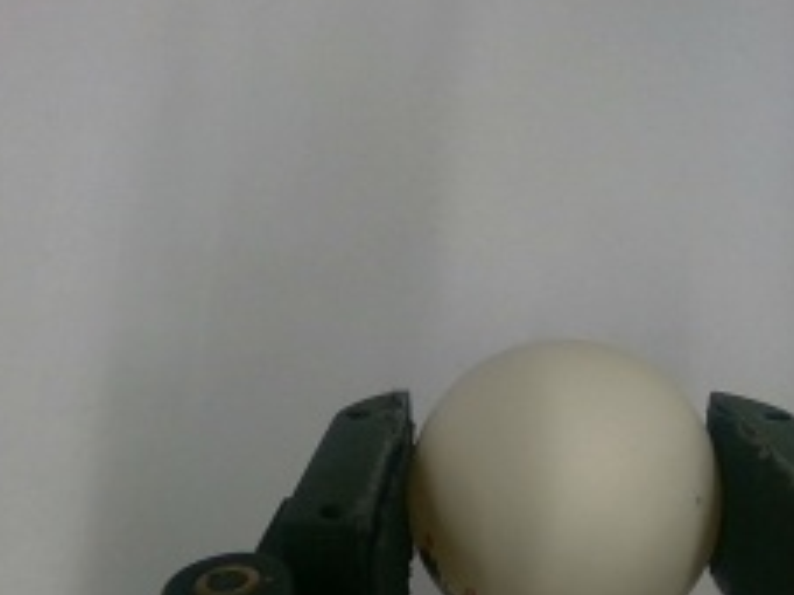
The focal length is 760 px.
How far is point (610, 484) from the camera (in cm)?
7.6
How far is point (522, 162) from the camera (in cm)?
16.0
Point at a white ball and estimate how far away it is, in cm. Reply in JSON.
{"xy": [561, 467], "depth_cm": 7.6}
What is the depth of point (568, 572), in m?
0.08
